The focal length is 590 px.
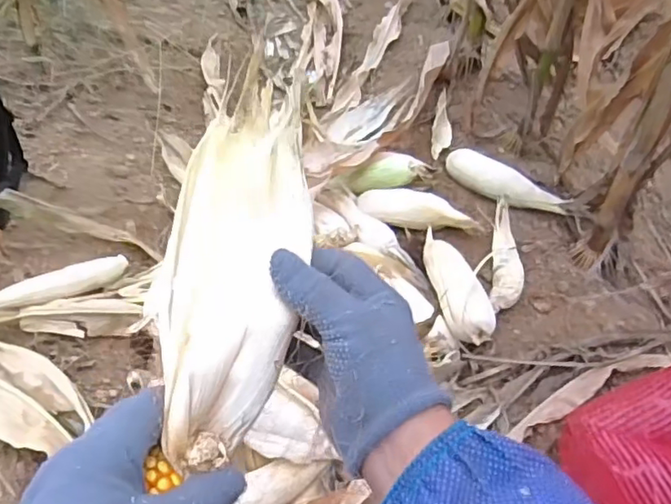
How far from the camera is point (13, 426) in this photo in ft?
2.110

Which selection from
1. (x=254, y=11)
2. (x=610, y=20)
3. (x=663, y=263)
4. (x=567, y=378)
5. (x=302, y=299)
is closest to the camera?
(x=302, y=299)

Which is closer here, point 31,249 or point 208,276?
point 208,276

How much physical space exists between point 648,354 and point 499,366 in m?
0.233

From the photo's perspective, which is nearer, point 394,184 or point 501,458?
point 501,458

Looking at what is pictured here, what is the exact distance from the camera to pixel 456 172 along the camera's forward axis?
3.634 ft

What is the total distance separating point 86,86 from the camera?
1.170 metres

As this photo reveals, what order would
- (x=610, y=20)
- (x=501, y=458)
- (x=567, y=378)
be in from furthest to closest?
(x=610, y=20)
(x=567, y=378)
(x=501, y=458)

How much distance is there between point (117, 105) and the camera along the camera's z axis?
117.1cm

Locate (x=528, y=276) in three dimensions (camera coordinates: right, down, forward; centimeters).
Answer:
(31.1, 3.8, 95.1)

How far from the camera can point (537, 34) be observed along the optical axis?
3.947 ft

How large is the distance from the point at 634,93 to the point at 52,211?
2.763 feet

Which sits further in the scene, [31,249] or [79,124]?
[79,124]

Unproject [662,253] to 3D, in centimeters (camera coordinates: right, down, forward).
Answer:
(60.7, 0.2, 109.8)

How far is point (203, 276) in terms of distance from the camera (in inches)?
12.98

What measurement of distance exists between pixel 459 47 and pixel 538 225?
1.799ft

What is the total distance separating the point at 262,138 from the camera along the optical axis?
35.4 cm

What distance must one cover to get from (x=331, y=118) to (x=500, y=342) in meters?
0.731

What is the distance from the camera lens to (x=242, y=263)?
332 millimetres

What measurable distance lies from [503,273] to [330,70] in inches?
33.42

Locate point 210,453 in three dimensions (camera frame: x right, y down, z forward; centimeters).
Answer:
(-6.5, 10.5, 30.9)

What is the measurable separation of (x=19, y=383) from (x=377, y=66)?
1115mm

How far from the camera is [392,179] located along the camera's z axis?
1.065 meters
